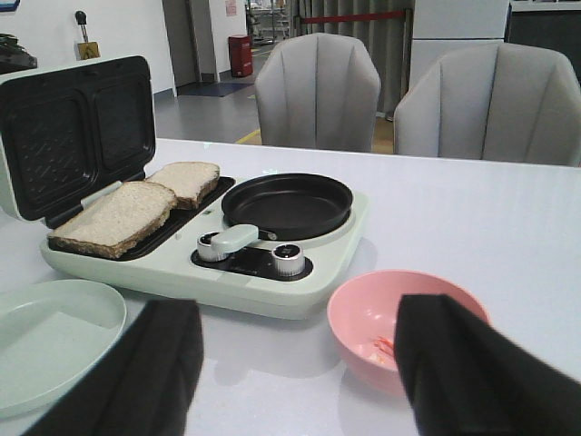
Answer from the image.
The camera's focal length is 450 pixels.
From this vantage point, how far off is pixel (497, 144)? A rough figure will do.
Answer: About 1240 millimeters
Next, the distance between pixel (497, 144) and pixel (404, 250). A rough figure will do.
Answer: About 821 millimeters
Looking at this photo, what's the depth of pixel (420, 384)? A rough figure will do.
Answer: About 88 millimeters
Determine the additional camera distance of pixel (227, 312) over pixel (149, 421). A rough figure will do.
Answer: About 411 millimeters
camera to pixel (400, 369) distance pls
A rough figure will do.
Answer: About 101 millimeters
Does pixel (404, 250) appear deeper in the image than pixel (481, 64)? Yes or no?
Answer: No
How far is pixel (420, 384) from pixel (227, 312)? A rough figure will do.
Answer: About 409 millimeters
